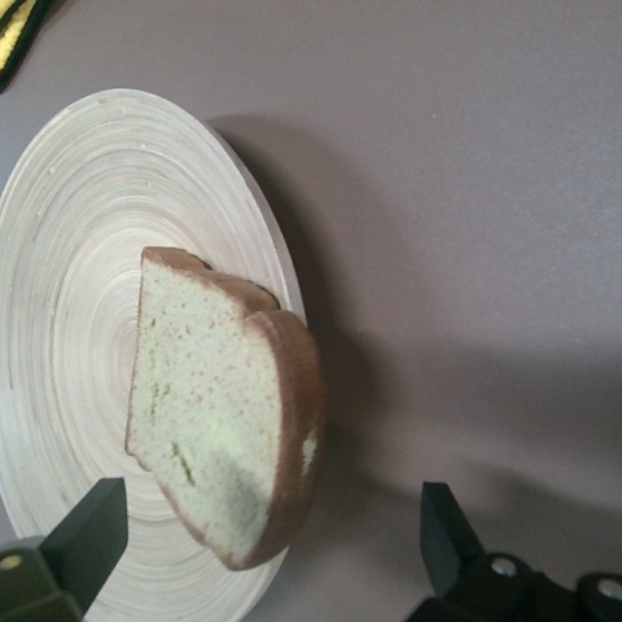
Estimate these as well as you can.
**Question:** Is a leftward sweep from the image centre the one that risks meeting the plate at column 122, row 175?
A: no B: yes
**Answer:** B

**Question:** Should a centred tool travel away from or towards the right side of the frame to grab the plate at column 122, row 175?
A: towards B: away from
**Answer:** B

